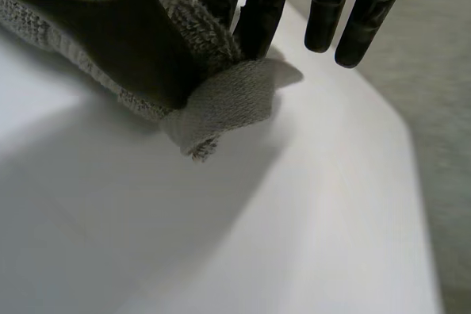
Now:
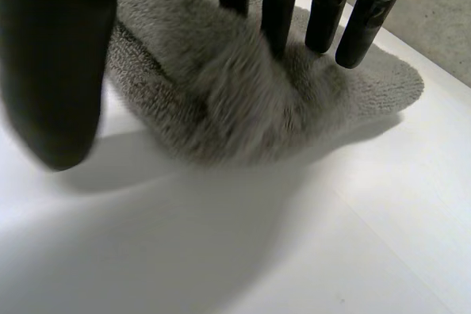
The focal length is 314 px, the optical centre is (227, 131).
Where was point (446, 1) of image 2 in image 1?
out of view
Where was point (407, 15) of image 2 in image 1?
out of view
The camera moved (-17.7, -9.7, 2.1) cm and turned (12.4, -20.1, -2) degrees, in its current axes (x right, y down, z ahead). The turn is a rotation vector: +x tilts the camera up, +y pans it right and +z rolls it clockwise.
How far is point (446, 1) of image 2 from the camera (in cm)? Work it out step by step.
In image 1: out of view, so can't triangulate
Depth by eye: about 54.8 cm
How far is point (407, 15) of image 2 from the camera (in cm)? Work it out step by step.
In image 1: out of view, so can't triangulate
Depth by eye: about 59.3 cm
